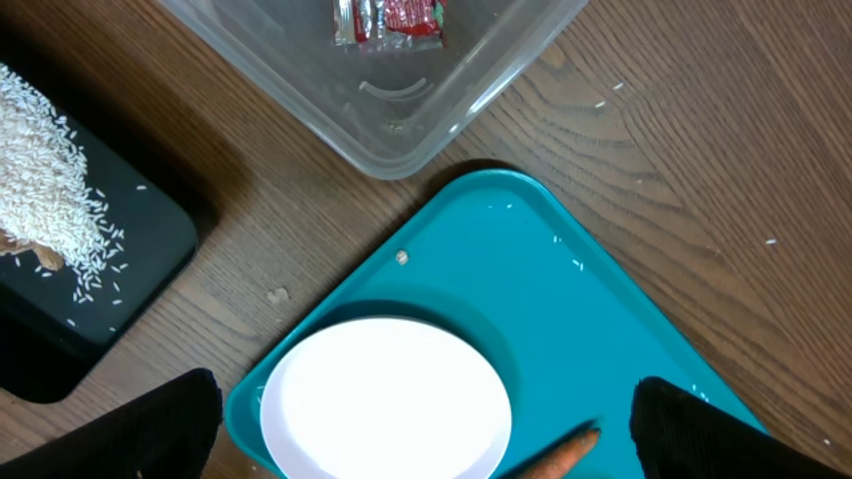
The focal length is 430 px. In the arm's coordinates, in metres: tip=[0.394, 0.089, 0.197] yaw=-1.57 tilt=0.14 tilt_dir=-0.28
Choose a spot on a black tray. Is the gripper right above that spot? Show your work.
Black tray: pixel (51, 347)
Going straight down, the gripper lands at: (413, 195)
Error right in the image ≈ -0.262 m
Error up in the image ≈ -0.113 m
Image right, in the arm's axes = (cos(yaw), sin(yaw)) = (cos(-1.57), sin(-1.57)) = (0.001, -1.000)
Image up, in the arm's axes = (-sin(yaw), cos(yaw)) = (1.000, 0.001)
Move = error right * image right + error up * image up = -0.262 * (0.001, -1.000) + (-0.113) * (1.000, 0.001) = (-0.113, 0.262) m
New position = tip + move = (0.394, 0.089) + (-0.113, 0.262) = (0.281, 0.351) m
Distance to move = sqrt((-0.113)^2 + 0.262^2) = 0.285 m
Lined up (within 0.02 m)? 0.285 >= 0.02, so no
